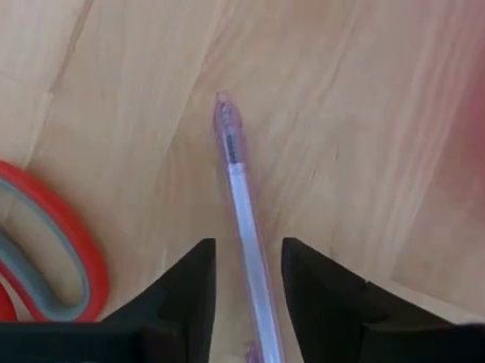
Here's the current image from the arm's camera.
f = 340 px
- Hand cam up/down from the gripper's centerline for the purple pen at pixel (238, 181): up
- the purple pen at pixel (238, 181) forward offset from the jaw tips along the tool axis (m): 0.02
